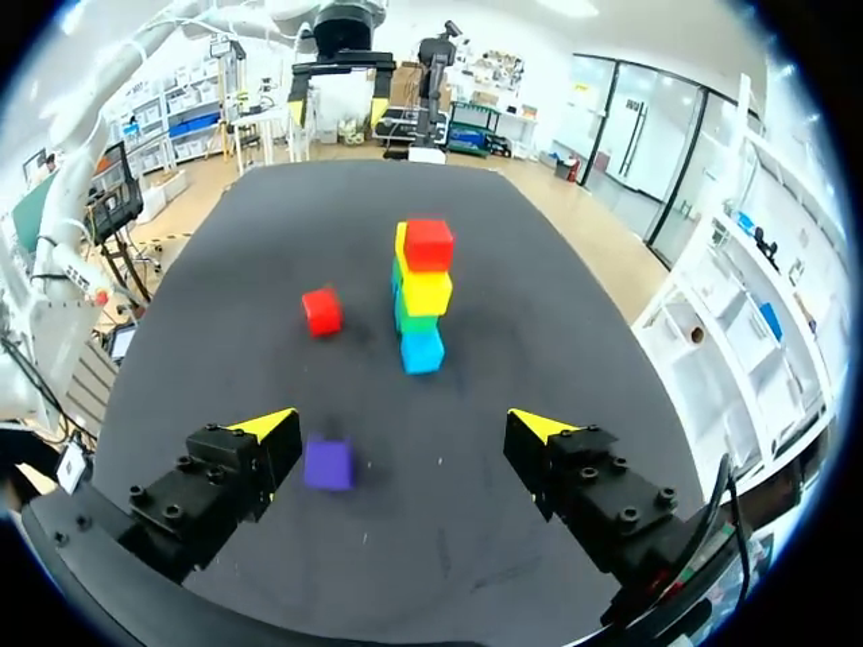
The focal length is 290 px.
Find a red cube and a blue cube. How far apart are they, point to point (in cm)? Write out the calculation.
Red cube: at (429, 241), depth ~ 19.4 cm
Blue cube: at (421, 347), depth ~ 24.0 cm
Difference across the image ~ 7.8 cm
Depth difference = 24.0 - 19.4 = 4.6 cm
Total distance = sqrt(difference across the image**2 + depth difference**2) = sqrt(7.8**2 + 4.6**2) = 9.1 cm
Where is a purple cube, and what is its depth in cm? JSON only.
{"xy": [328, 457], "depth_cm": 16.6}
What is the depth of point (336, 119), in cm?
316.3
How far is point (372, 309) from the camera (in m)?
0.30
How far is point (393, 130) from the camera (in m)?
3.13
